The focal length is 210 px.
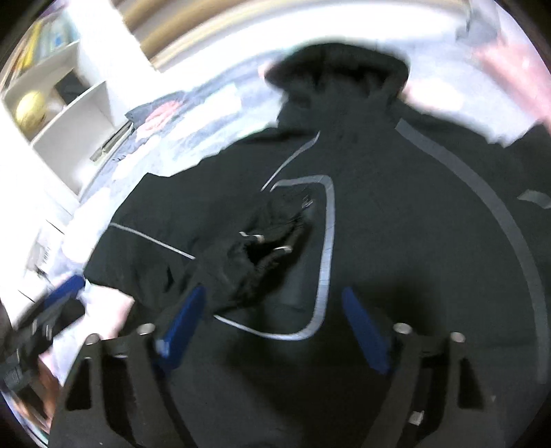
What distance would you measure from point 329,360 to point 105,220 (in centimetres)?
62.8

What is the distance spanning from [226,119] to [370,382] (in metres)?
0.551

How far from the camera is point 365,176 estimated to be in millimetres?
205

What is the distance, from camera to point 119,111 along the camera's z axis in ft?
2.763

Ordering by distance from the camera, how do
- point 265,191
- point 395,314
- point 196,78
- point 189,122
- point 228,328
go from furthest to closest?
1. point 196,78
2. point 189,122
3. point 265,191
4. point 228,328
5. point 395,314

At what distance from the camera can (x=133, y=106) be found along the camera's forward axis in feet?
2.746

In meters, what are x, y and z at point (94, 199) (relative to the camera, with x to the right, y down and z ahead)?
(-0.687, -0.115, 0.594)

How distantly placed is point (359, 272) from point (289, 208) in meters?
0.098

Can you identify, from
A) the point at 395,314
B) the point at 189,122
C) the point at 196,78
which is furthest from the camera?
the point at 196,78

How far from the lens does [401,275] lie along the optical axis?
14.4cm

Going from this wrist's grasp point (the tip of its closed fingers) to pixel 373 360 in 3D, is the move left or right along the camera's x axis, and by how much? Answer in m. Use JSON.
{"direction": "right", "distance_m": 0.041}

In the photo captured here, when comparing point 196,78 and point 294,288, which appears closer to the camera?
point 294,288

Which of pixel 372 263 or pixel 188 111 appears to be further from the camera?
pixel 188 111

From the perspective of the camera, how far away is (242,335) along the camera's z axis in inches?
6.49

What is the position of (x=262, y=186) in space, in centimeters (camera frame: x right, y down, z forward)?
(-1.4, -5.1, 25.2)

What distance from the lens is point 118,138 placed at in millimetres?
871

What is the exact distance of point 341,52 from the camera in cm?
29.4

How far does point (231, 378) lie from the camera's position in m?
0.142

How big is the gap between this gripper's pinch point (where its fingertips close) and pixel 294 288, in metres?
0.052

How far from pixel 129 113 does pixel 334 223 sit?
1.294m

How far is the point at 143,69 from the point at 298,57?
0.866 meters

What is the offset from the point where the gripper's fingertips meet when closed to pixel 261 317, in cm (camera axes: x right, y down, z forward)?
(-1.2, 3.8, 4.2)

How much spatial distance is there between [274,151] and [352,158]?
113 millimetres

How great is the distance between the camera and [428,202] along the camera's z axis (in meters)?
0.157

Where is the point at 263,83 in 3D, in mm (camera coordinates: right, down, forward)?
(-32, -437, 529)

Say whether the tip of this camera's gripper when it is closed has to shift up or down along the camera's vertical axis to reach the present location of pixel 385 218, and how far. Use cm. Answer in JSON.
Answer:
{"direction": "up", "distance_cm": 4.6}
